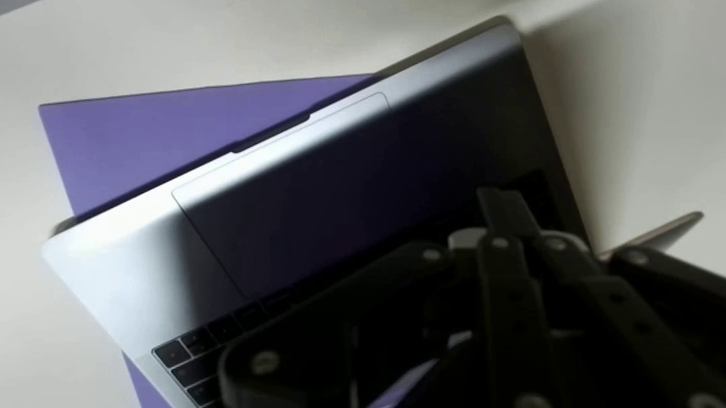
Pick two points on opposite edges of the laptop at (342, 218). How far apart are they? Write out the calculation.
Physical size: about 30.3 cm
Endpoints: (105, 328), (547, 124)
Apparent size = sqrt((547 - 105)^2 + (328 - 124)^2) = 487 px
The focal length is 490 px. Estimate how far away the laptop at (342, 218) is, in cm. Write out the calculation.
Distance = focal length * physical size / apparent size = 490 * 30.3 / 487 = 30.5 cm
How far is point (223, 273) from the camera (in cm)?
30.7
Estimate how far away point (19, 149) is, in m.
0.273
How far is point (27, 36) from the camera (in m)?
0.256
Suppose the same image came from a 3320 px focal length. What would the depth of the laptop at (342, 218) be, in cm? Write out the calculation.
Distance = focal length * physical size / apparent size = 3320 * 30.3 / 487 = 206.6 cm
